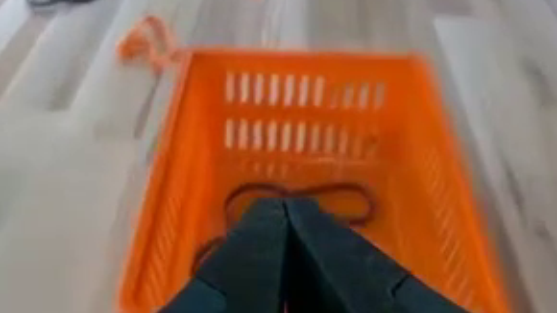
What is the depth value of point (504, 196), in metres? 0.30 metres
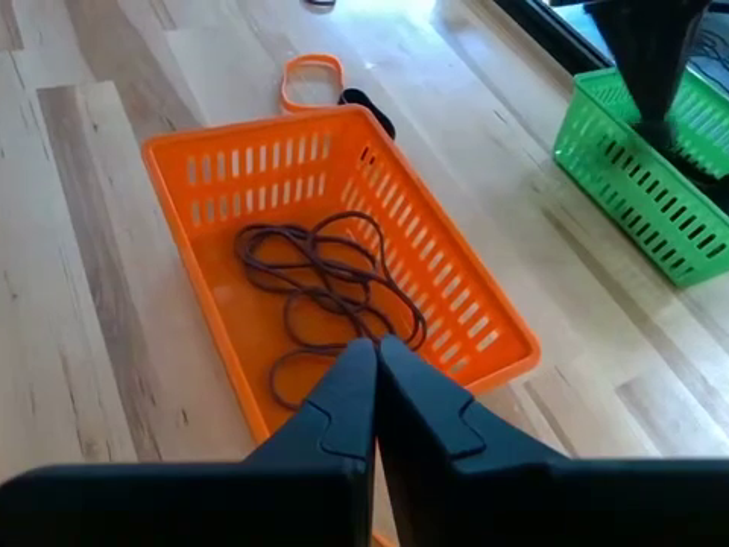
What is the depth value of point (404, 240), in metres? 0.24 metres
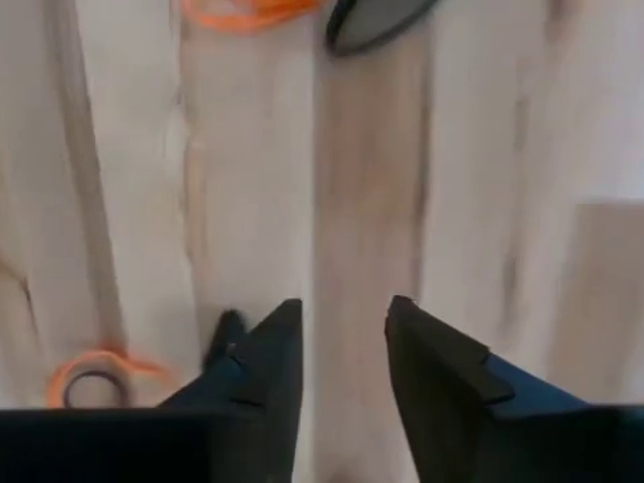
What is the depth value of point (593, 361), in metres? 0.18 metres
